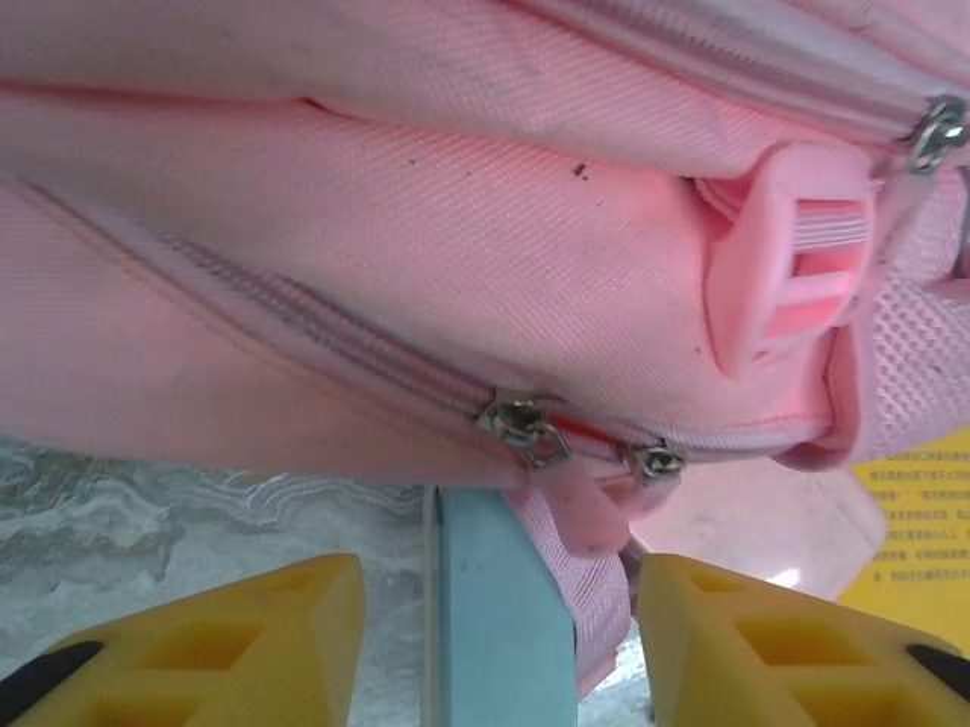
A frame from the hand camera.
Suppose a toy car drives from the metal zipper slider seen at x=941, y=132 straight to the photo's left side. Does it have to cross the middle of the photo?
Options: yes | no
yes
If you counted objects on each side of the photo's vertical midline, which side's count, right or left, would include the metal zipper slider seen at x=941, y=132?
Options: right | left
right
